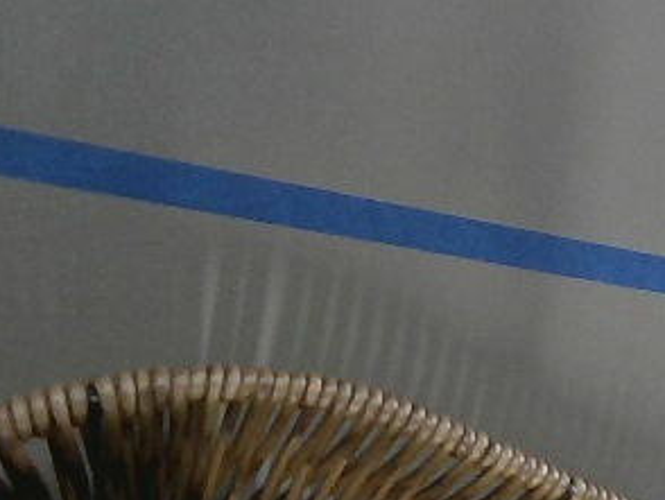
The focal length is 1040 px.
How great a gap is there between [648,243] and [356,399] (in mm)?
112

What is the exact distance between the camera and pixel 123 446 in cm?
20.4

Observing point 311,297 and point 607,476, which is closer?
point 311,297

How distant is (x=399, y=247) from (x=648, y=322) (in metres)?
0.076

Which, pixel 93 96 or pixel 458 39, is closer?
pixel 93 96

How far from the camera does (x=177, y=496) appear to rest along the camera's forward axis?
220mm

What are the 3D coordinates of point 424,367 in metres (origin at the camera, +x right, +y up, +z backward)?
(0.023, -0.029, -0.257)

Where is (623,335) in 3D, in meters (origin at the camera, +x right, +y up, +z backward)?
(0.078, -0.023, -0.275)

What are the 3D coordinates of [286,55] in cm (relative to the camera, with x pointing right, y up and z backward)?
(-1.0, 4.4, -24.6)

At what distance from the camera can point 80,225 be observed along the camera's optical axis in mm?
232

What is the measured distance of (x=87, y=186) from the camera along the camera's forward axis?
23.3 cm

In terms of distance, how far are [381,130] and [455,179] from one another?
22 millimetres

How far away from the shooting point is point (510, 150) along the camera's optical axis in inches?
10.38

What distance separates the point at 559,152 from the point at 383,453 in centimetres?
9.8

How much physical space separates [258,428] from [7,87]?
88mm

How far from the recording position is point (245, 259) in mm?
243

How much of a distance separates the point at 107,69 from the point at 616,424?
0.510ft

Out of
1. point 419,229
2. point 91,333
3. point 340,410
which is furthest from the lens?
point 419,229

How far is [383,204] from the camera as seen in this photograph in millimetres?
253

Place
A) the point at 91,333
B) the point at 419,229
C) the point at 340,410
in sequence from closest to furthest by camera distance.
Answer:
the point at 340,410 → the point at 91,333 → the point at 419,229

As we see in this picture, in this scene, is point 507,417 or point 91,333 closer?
point 91,333

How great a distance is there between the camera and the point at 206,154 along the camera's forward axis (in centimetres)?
24.1

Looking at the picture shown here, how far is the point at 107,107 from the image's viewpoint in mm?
234
